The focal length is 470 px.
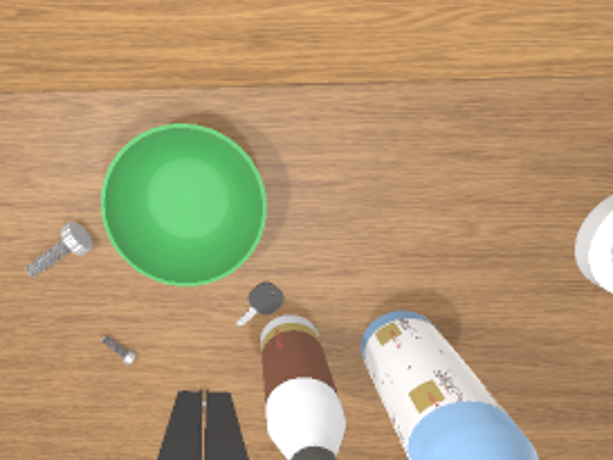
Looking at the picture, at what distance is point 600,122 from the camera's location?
0.418 meters

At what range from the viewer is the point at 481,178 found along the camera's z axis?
0.418 metres

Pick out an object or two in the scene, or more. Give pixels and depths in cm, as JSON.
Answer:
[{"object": "bowl", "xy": [183, 205], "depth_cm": 38.4}, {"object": "key", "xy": [263, 301], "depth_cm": 41.9}, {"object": "bolt", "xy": [72, 241], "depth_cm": 35.4}, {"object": "bottle", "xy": [302, 407], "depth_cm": 31.0}]

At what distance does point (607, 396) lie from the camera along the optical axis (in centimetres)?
49.2

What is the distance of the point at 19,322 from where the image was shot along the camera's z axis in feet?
1.294

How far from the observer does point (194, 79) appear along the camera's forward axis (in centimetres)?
121.2

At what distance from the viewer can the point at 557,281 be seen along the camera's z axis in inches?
17.82

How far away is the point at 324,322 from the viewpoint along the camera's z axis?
0.435 meters

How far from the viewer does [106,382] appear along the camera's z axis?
16.68 inches
